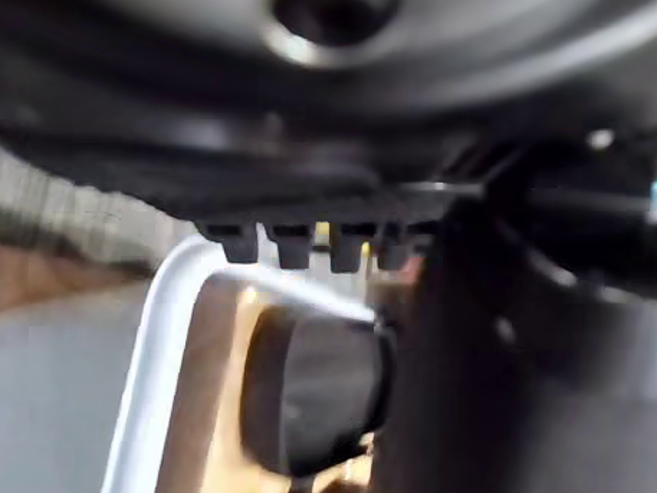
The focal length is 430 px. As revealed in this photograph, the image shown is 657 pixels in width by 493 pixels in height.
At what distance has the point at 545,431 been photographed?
0.046 m

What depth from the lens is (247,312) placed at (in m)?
0.356

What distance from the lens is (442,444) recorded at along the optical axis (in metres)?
0.055

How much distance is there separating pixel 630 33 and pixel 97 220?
0.924 meters

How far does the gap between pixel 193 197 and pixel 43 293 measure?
53.7cm

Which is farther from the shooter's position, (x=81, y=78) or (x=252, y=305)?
(x=252, y=305)

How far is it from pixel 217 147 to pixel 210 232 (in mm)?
54

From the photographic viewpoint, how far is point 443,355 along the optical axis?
0.183 feet

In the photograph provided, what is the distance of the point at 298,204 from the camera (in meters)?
0.071

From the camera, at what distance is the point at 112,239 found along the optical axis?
34.02 inches

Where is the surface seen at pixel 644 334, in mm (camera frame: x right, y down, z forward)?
(32, 9, 43)

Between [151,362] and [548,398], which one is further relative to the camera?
[151,362]

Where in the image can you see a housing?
(305, 390)

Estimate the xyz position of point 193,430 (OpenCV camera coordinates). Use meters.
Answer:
(-0.107, 0.145, 0.323)

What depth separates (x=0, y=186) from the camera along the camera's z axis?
2.271 feet

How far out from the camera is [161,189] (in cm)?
6.5

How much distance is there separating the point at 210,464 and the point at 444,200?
1.086 feet

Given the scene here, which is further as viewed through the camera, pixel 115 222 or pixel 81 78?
pixel 115 222
